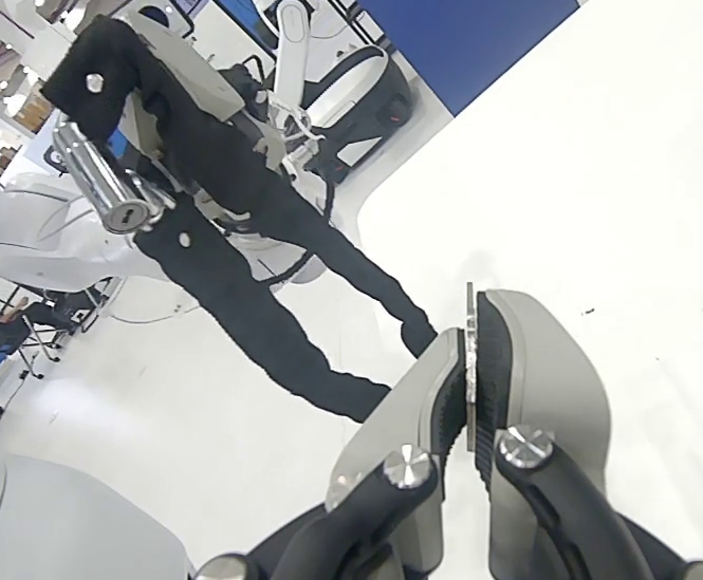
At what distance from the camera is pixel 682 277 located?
0.31 meters

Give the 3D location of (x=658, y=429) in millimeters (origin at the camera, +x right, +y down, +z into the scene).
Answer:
(184, 82, 268)

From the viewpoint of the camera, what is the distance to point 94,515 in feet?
1.44

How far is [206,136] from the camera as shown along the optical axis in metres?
0.28

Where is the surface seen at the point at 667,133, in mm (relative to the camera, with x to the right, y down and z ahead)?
(269, -136, 392)

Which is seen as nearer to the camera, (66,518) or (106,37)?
(106,37)

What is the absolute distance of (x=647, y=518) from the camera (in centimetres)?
24.7

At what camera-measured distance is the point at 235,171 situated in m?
0.29

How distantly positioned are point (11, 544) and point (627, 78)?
25.89 inches

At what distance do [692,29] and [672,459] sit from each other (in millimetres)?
427

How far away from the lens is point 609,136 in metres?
0.44

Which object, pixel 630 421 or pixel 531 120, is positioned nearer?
pixel 630 421

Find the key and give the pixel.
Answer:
(468,298)

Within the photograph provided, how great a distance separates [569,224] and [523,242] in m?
0.04

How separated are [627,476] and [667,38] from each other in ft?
1.45

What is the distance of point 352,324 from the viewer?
1982 millimetres

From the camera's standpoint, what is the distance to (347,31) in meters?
3.04
